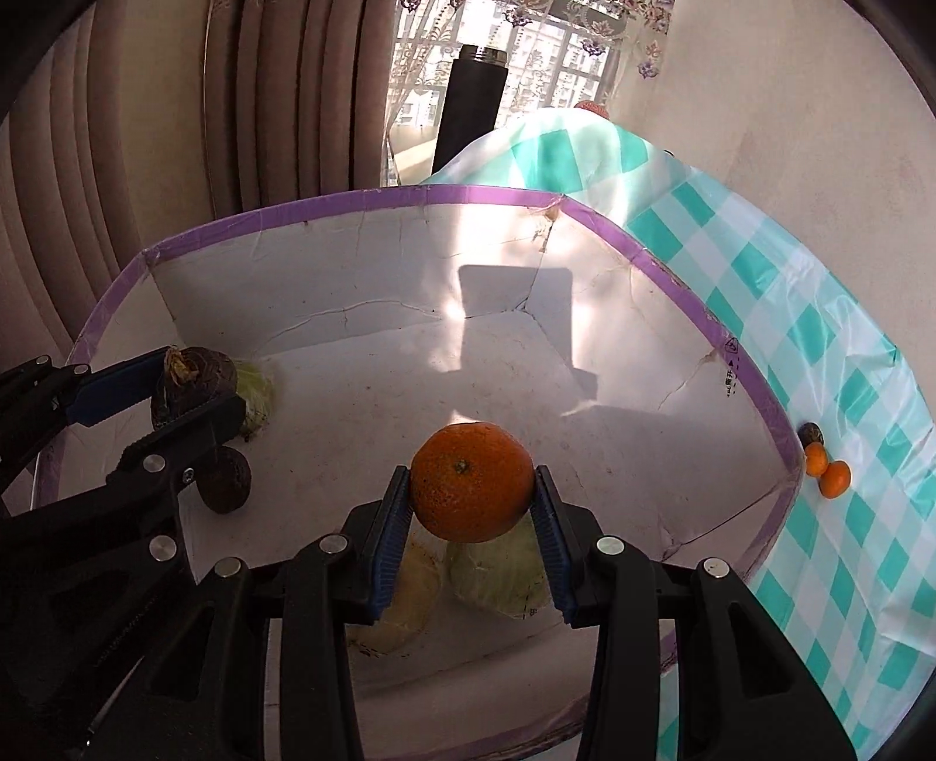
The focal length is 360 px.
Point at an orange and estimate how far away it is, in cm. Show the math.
Pixel: (472, 474)
Opposite edges: (410, 482), (533, 482)
Size in the image = 533 − 410 = 123 px
Physical size ≈ 3.8 cm
Depth = focal length × physical size / size in the image = 360 × 3.8 / 123 = 11.1 cm
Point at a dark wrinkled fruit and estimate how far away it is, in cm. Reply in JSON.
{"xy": [222, 482], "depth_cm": 16.1}
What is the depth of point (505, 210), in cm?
23.5
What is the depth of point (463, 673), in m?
0.143
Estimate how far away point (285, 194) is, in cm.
57.3
